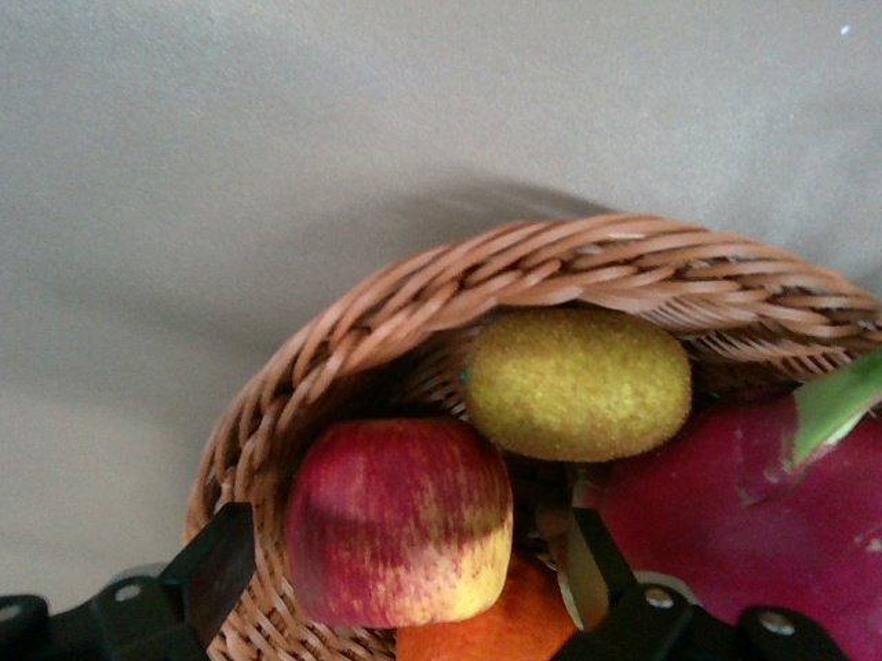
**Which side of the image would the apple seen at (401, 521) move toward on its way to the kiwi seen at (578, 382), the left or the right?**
right

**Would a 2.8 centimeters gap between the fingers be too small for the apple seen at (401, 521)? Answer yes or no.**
yes

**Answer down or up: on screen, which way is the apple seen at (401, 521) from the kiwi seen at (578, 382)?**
down

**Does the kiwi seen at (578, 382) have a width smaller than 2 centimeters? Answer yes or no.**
no

